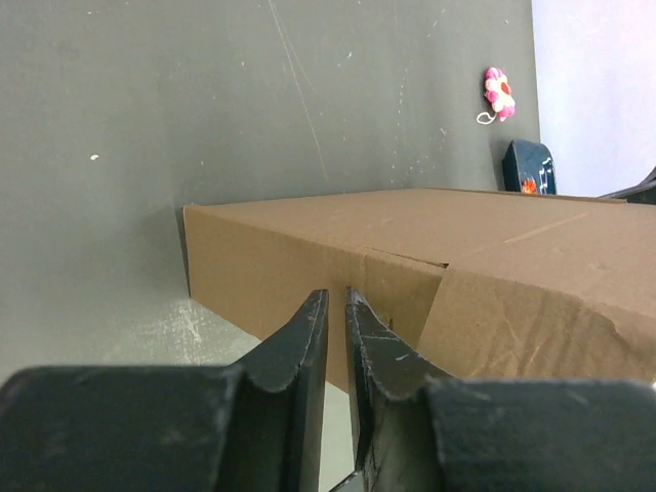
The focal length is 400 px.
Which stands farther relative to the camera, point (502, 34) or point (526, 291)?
point (502, 34)

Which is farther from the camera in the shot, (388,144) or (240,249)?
(388,144)

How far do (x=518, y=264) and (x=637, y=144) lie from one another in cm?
69.0

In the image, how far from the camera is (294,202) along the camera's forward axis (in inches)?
10.58

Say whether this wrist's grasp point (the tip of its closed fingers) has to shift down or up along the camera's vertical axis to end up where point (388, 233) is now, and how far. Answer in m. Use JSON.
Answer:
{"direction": "up", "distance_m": 0.025}

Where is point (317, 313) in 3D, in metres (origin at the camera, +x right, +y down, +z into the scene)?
(-0.005, 0.019, 0.117)

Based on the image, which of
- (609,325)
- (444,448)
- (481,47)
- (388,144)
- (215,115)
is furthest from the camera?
(481,47)

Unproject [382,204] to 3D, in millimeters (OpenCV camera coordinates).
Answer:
(33, -28, 268)

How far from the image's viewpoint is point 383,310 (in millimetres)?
143

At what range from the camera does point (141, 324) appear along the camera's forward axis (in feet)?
0.768

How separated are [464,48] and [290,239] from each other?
17.80 inches

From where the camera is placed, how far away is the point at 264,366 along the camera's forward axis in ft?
0.259

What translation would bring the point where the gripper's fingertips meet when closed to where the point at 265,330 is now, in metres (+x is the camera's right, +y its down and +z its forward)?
(-0.034, 0.022, 0.049)

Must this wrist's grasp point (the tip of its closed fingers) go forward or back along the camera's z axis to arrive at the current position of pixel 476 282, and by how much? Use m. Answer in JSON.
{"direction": "back", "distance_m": 0.030}

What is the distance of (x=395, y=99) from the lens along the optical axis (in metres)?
0.403

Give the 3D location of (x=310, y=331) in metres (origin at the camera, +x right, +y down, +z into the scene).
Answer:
(-0.006, 0.022, 0.102)

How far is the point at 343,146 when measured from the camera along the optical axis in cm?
35.2

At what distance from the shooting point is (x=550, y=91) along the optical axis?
0.710m

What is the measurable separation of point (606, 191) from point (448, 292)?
71.2 cm

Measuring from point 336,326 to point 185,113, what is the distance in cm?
17.6

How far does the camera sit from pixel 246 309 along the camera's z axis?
8.26 inches

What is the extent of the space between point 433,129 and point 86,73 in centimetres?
34.6

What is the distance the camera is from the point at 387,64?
1.295 ft

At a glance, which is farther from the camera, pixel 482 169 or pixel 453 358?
pixel 482 169

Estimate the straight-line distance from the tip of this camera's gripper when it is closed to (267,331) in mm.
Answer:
63

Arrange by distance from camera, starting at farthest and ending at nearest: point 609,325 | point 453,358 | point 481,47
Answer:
1. point 481,47
2. point 453,358
3. point 609,325

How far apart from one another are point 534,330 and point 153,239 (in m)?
0.210
